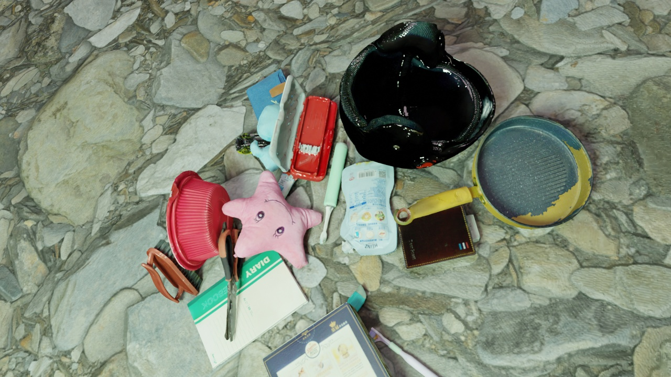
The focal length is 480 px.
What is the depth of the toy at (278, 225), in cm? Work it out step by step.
Edge pixels: (224, 214), (321, 214)
Physical size across the line of sight ~ 18.7 cm
Size in pixels = 321 - 224 = 97 px
Distance = focal length * physical size / size in pixels = 480 * 18.7 / 97 = 92.5 cm
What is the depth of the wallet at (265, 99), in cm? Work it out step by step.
Edge pixels: (249, 100), (286, 77)
Physical size across the line of sight ~ 10.3 cm
Size in pixels = sqrt((286 - 249)**2 + (100 - 77)**2) = 44 px
Distance = focal length * physical size / size in pixels = 480 * 10.3 / 44 = 112.4 cm
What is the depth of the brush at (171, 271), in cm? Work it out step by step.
Edge pixels: (148, 248), (195, 295)
Physical size across the line of sight ~ 12.5 cm
Size in pixels = sqrt((195 - 148)**2 + (295 - 248)**2) = 66 px
Distance = focal length * physical size / size in pixels = 480 * 12.5 / 66 = 90.9 cm
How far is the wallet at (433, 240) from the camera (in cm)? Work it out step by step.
Edge pixels: (402, 248), (469, 229)
Physical size across the line of sight ~ 12.2 cm
Size in pixels = sqrt((469 - 402)**2 + (248 - 229)**2) = 70 px
Distance = focal length * physical size / size in pixels = 480 * 12.2 / 70 = 83.7 cm
